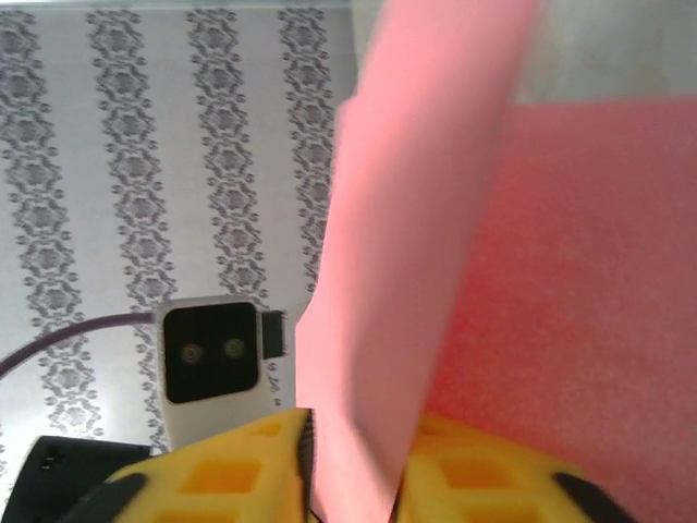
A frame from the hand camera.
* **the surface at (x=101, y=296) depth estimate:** 24.7 inches.
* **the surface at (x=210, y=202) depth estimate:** 25.4 inches.
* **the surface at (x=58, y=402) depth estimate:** 24.6 inches.
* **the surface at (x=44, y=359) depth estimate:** 24.3 inches.
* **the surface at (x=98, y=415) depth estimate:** 25.1 inches.
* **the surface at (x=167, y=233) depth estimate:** 25.1 inches.
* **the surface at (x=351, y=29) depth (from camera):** 25.8 inches.
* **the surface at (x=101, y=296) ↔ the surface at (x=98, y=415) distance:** 7.1 inches.
